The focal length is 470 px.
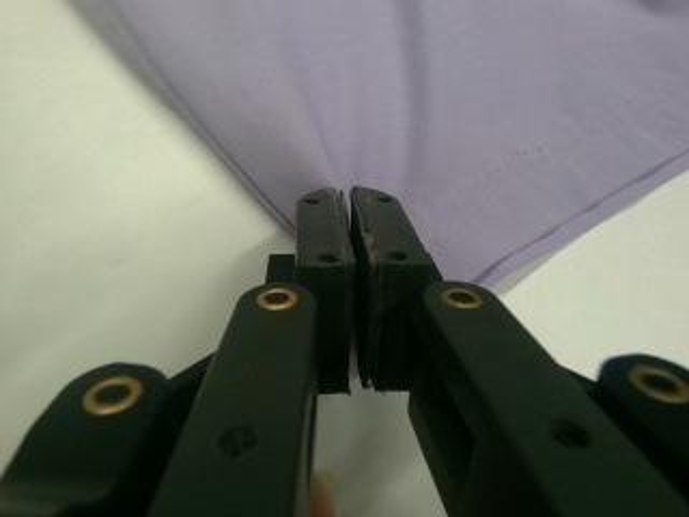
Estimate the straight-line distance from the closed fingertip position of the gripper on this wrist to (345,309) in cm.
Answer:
3.0

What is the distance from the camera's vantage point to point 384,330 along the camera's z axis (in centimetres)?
8.3

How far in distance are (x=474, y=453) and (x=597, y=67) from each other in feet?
0.47

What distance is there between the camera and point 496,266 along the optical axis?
0.12m

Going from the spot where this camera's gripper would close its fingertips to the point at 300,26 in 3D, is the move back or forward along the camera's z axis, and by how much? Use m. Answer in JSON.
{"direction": "forward", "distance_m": 0.032}

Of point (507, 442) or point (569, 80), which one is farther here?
point (569, 80)

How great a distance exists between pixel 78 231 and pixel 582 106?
0.15m

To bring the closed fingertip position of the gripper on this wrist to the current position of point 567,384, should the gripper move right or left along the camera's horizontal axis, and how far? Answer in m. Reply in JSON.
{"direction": "right", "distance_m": 0.029}

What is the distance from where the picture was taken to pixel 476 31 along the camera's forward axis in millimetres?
154

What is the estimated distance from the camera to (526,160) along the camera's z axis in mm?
129

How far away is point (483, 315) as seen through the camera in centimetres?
7.3

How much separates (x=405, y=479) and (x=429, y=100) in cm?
9.8

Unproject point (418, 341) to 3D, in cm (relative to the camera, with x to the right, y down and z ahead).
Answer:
(1.3, 1.4, 8.1)

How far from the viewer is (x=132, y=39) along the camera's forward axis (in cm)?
13.4

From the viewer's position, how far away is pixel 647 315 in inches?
4.61

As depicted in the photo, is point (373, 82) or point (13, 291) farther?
point (373, 82)

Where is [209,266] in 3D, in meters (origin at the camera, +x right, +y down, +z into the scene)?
(-0.031, 0.002, 0.106)

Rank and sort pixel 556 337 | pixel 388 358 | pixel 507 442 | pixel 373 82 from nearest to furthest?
1. pixel 507 442
2. pixel 388 358
3. pixel 556 337
4. pixel 373 82

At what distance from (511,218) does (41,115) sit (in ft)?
0.41

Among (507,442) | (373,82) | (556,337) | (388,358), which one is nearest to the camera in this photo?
(507,442)

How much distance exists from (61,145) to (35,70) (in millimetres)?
29

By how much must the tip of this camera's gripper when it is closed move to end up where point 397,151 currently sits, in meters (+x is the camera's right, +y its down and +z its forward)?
(0.015, -0.023, 0.015)

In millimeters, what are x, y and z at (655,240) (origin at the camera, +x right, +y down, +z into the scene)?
(83, -5, 128)

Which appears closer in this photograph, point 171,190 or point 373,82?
point 171,190

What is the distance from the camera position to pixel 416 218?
0.369 ft

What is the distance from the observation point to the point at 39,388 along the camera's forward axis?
0.291 ft
